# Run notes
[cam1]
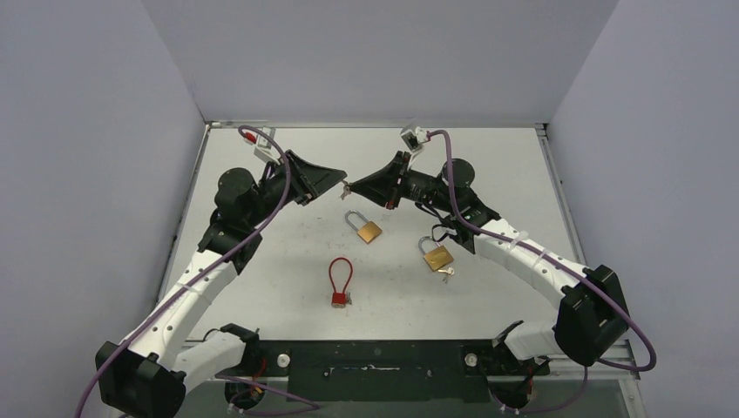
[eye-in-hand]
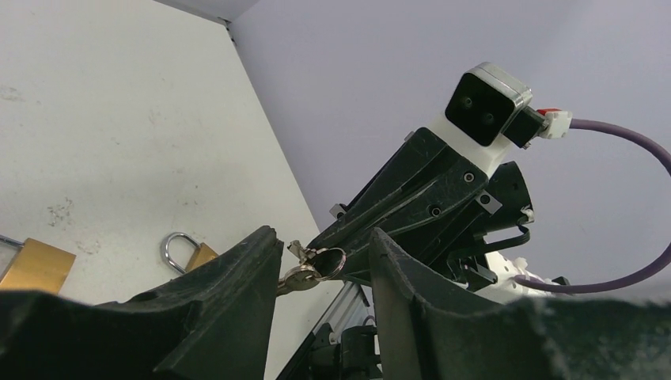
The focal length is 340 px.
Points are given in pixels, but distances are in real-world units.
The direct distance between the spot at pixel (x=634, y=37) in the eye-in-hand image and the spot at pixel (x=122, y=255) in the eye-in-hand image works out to 91.2 cm.
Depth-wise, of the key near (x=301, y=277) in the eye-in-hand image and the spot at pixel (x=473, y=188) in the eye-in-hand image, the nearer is the key near (x=301, y=277) in the eye-in-hand image.
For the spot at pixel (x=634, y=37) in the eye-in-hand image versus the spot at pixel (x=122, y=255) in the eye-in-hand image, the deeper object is the spot at pixel (x=634, y=37) in the eye-in-hand image.
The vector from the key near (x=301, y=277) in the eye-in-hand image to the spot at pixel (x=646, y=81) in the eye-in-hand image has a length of 79.5 cm.
